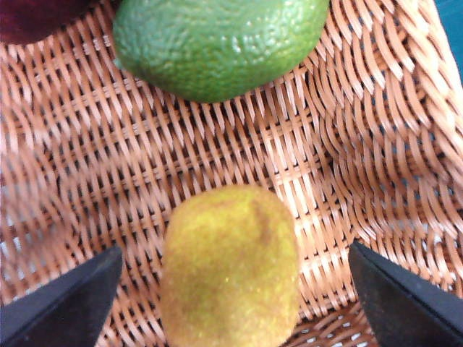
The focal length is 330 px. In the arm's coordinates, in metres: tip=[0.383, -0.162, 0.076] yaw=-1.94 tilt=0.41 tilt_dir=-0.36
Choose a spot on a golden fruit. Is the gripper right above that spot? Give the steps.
Golden fruit: pixel (229, 267)
Spot straight below the gripper: (239, 252)
Error right in the image ≈ -0.003 m
Error up in the image ≈ -0.002 m
Image right, in the arm's axes = (cos(yaw), sin(yaw)) = (cos(-1.94), sin(-1.94)) = (-0.361, -0.933)
Image up, in the arm's axes = (-sin(yaw), cos(yaw)) = (0.933, -0.361)
Move = error right · image right + error up · image up = -0.003 · (-0.361, -0.933) + (-0.002) · (0.933, -0.361) = (-0.001, 0.004) m
Goal = tip + move = (0.383, -0.162) + (-0.001, 0.004) = (0.382, -0.158) m
Length of the move = √((-0.001)² + 0.004²) = 0.004 m
Lined up (within 0.02 m)? 0.004 < 0.02, so yes
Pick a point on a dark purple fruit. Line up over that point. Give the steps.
Dark purple fruit: pixel (37, 14)
Spot straight below the gripper: (239, 252)
Error right in the image ≈ -0.076 m
Error up in the image ≈ 0.089 m
Image right, in the arm's axes = (cos(yaw), sin(yaw)) = (cos(-1.94), sin(-1.94)) = (-0.361, -0.933)
Image up, in the arm's axes = (-sin(yaw), cos(yaw)) = (0.933, -0.361)
Move = error right · image right + error up · image up = -0.076 · (-0.361, -0.933) + 0.089 · (0.933, -0.361) = (0.110, 0.039) m
Goal = tip + move = (0.383, -0.162) + (0.110, 0.039) = (0.493, -0.123) m
Length of the move = √(0.110² + 0.039²) = 0.117 m
Lined up before moving (within 0.02 m)? 0.117 ≥ 0.02, so no
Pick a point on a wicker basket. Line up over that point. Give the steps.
Wicker basket: pixel (405, 144)
Spot straight below the gripper: (239, 252)
Error right in the image ≈ 0.063 m
Error up in the image ≈ 0.040 m
Image right, in the arm's axes = (cos(yaw), sin(yaw)) = (cos(-1.94), sin(-1.94)) = (-0.361, -0.933)
Image up, in the arm's axes = (-sin(yaw), cos(yaw)) = (0.933, -0.361)
Move = error right · image right + error up · image up = 0.063 · (-0.361, -0.933) + 0.040 · (0.933, -0.361) = (0.015, -0.073) m
Goal = tip + move = (0.383, -0.162) + (0.015, -0.073) = (0.398, -0.235) m
Length of the move = √(0.015² + (-0.073)²) = 0.075 m
Lined up before moving (within 0.02 m)? 0.075 ≥ 0.02, so no
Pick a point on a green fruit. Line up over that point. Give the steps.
Green fruit: pixel (216, 43)
Spot straight below the gripper: (239, 252)
Error right in the image ≈ -0.008 m
Error up in the image ≈ 0.073 m
Image right, in the arm's axes = (cos(yaw), sin(yaw)) = (cos(-1.94), sin(-1.94)) = (-0.361, -0.933)
Image up, in the arm's axes = (-sin(yaw), cos(yaw)) = (0.933, -0.361)
Move = error right · image right + error up · image up = -0.008 · (-0.361, -0.933) + 0.073 · (0.933, -0.361) = (0.071, -0.019) m
Goal = tip + move = (0.383, -0.162) + (0.071, -0.019) = (0.454, -0.181) m
Length of the move = √(0.071² + (-0.019)²) = 0.073 m
Lined up before moving (within 0.02 m)? 0.073 ≥ 0.02, so no
